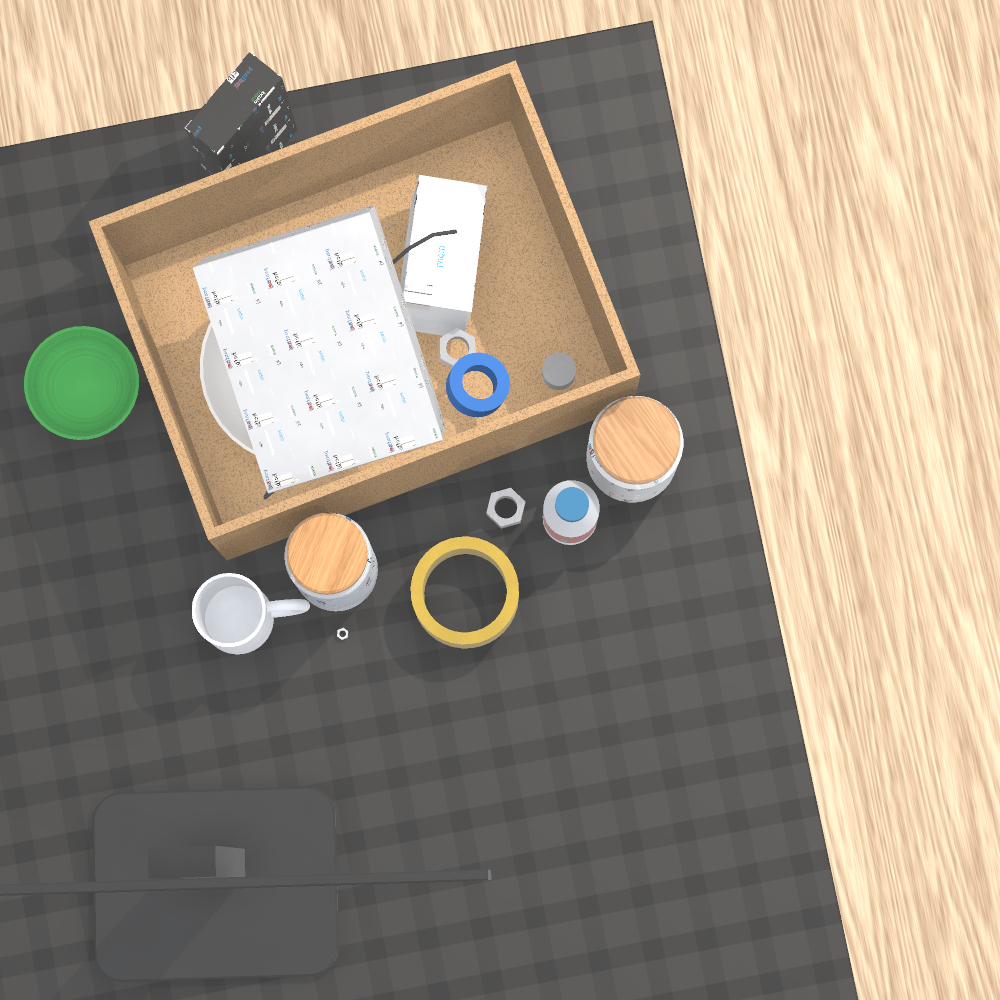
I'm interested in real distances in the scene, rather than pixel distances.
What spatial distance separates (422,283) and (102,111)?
1163 mm

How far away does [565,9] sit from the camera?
12.351 ft

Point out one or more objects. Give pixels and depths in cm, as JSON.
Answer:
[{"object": "mug", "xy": [238, 613], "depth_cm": 276.5}, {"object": "bottle", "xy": [570, 512], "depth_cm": 267.4}]

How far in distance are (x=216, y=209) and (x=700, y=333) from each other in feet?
1.508

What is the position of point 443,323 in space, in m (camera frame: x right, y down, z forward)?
(-0.051, -0.160, 2.741)

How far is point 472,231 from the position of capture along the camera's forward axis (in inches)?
107.40

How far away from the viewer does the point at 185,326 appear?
280.0cm

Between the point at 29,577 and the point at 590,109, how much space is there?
67.8cm

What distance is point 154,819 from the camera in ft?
8.978

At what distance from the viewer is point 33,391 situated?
9.107 feet

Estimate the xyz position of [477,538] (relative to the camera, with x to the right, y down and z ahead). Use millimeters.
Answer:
(-20, 35, 2728)

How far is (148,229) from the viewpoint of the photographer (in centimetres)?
271.0

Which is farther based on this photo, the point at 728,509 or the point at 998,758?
the point at 998,758

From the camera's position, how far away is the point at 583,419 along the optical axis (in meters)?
2.760

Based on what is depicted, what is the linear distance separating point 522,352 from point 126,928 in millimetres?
637

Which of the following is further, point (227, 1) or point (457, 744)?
point (227, 1)

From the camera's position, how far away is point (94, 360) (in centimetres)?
279.5
